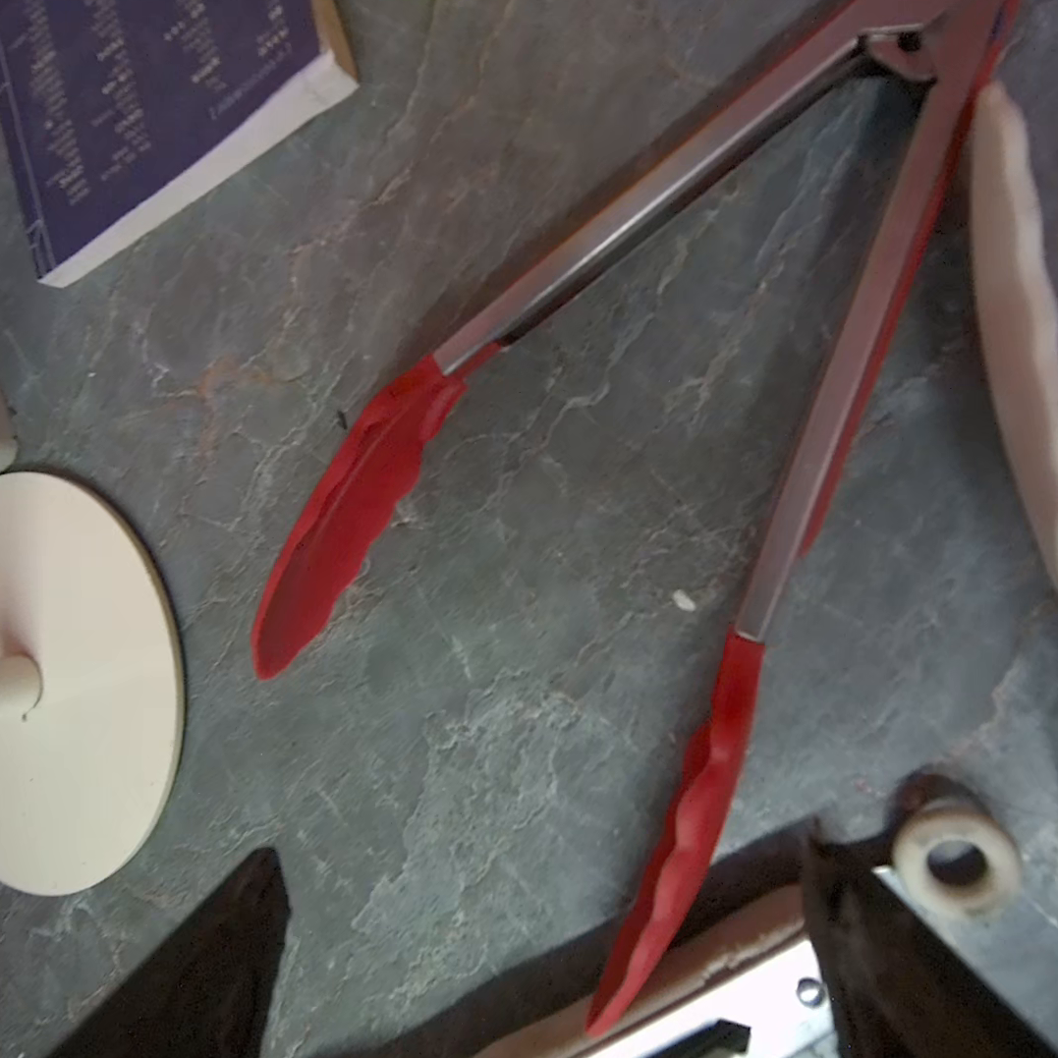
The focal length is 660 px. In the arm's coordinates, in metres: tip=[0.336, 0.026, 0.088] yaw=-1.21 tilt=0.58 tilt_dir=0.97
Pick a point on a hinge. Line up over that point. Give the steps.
Hinge: at (912, 47)
Spot straight below the gripper: (653, 728)
Error right in the image ≈ 0.056 m
Error up in the image ≈ 0.143 m
Image right, in the arm's axes = (cos(yaw), sin(yaw)) = (cos(-1.21), sin(-1.21)) = (0.353, -0.936)
Image up, in the arm's axes = (-sin(yaw), cos(yaw)) = (0.936, 0.353)
Move = error right × image right + error up × image up = 0.056 × (0.353, -0.936) + 0.143 × (0.936, 0.353) = (0.154, -0.002) m
Target = tip + move = (0.336, 0.026) + (0.154, -0.002) = (0.490, 0.024) m
Distance to move = √(0.154² + (-0.002)²) = 0.154 m
Already lined up (within 0.02 m)? 0.154 ≥ 0.02, so no
